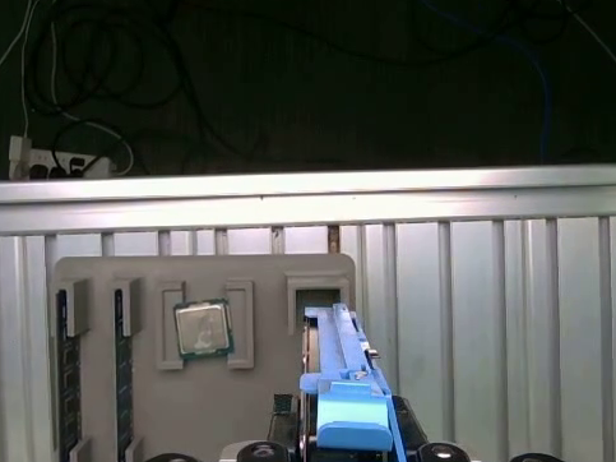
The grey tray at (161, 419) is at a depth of 0.352 metres.
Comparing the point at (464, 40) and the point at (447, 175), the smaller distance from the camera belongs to the point at (447, 175).
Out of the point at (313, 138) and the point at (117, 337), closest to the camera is the point at (117, 337).
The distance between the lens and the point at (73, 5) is 1.178 metres.
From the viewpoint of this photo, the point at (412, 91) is 1.202 metres away.
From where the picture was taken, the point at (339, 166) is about 1.201 metres away.
